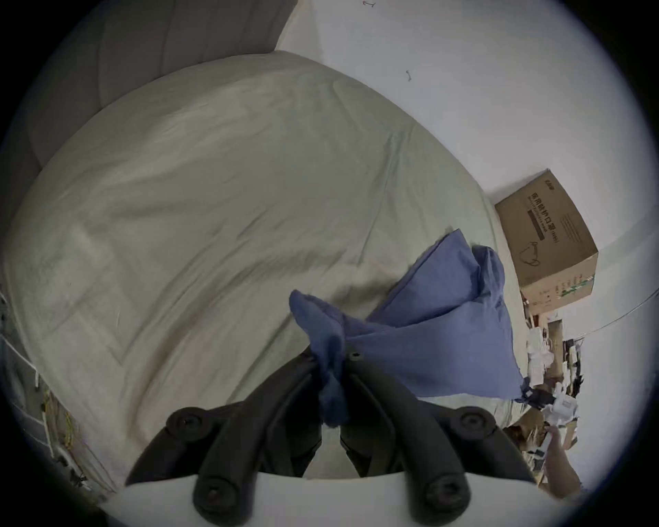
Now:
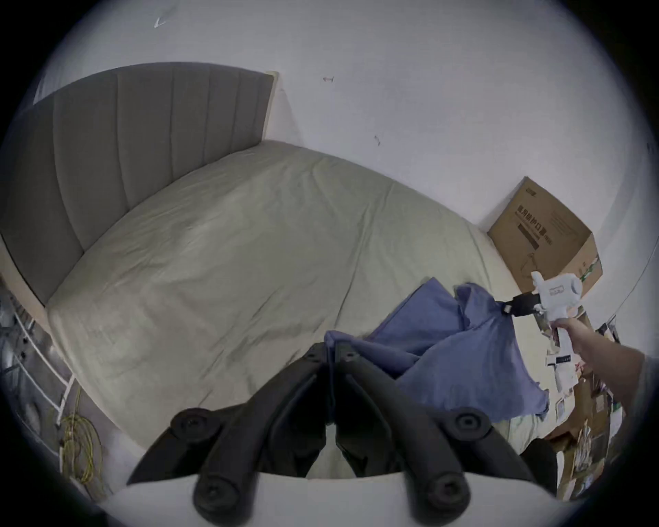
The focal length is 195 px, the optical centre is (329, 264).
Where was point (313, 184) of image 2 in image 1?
[333, 95]
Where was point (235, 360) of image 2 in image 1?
[206, 305]
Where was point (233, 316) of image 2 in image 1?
[209, 233]
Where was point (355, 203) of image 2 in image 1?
[380, 127]
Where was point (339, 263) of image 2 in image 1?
[365, 183]
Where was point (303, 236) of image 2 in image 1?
[321, 141]
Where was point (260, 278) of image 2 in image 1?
[257, 180]
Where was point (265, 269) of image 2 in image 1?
[266, 169]
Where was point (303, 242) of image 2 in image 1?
[320, 147]
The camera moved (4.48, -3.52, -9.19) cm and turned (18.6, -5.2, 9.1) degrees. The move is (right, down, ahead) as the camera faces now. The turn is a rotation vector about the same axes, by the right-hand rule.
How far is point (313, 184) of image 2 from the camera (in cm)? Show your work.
Match in image 1: (333, 95)
Lens distortion: too large to triangulate
Estimated depth ≈ 59.6 cm
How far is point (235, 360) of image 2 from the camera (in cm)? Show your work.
Match in image 1: (206, 305)
Lens distortion: too large to triangulate
Estimated depth ≈ 20.8 cm
